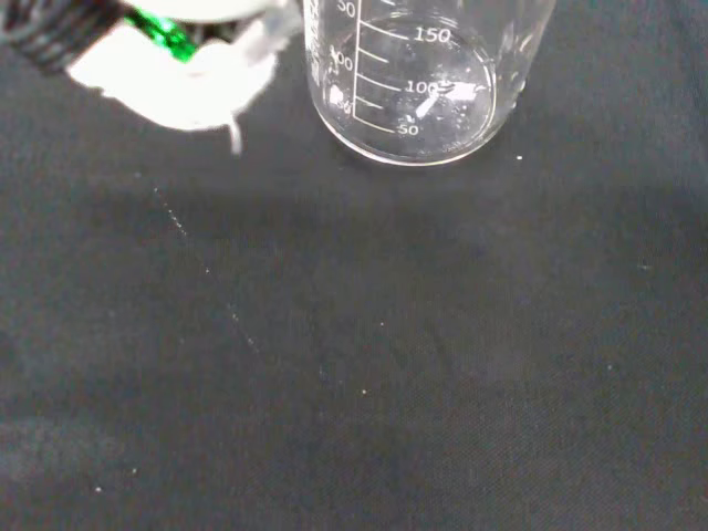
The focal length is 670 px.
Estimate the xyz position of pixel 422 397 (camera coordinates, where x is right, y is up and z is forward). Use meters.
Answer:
(0.016, -0.033, 0.170)

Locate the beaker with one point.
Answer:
[426,83]

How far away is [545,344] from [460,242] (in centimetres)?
3.6

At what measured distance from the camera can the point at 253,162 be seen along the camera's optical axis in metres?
0.197

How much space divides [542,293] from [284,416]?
0.076 m

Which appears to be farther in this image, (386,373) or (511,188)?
(511,188)

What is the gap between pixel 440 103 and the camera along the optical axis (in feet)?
0.573

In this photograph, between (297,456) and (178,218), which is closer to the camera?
(297,456)

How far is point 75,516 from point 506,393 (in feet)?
0.346

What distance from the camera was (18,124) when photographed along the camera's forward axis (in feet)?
0.649

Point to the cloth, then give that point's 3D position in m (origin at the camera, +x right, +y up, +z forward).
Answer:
(355, 366), at (0.000, -0.026, 0.172)

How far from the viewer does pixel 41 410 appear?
16.4 centimetres

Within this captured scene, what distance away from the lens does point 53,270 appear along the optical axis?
0.588ft

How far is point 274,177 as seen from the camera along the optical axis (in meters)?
0.195

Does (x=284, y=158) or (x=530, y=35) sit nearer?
(x=530, y=35)

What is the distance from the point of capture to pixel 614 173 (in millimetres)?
201

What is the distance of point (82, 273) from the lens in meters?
0.179

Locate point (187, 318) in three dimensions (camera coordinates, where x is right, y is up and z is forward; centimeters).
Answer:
(-4.4, -1.3, 17.6)

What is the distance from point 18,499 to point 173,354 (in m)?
0.046
